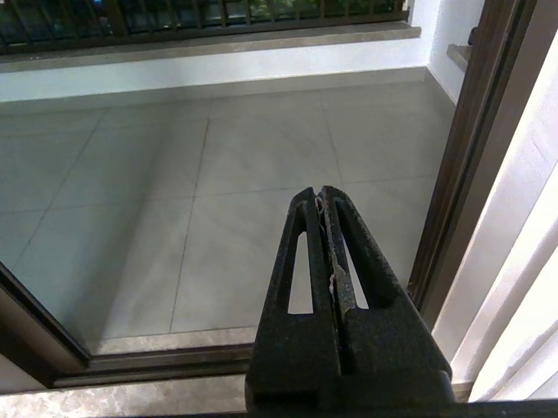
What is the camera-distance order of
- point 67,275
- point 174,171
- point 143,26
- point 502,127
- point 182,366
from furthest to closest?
point 143,26 > point 174,171 > point 67,275 > point 182,366 > point 502,127

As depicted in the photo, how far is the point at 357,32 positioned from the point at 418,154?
32.95 inches

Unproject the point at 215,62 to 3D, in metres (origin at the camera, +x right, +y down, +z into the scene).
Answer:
(-0.358, -0.824, 2.101)

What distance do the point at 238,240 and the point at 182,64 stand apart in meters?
1.231

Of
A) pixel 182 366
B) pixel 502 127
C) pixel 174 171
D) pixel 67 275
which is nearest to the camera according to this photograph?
pixel 502 127

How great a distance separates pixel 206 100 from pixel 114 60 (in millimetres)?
529

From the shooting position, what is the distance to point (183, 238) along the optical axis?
1419mm

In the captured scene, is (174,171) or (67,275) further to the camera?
(174,171)

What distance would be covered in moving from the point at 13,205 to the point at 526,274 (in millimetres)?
1861

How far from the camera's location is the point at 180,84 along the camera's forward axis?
2180 millimetres

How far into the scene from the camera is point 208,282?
127.1cm

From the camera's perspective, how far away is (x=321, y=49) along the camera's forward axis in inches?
82.17

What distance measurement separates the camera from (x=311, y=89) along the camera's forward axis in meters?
2.147

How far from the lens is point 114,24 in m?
2.056

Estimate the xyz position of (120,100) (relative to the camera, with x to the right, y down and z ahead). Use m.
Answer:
(-0.914, -0.629, 2.169)

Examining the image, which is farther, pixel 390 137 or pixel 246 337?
pixel 390 137

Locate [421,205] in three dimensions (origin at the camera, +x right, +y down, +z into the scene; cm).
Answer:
(55.5, -1.2, 143.8)

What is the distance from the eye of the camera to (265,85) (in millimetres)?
2179

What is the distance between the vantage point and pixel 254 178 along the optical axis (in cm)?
163.6

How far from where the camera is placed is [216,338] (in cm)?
111.3

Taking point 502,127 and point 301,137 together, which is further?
point 301,137

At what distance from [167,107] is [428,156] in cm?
141.1

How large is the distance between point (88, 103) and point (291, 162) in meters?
1.314
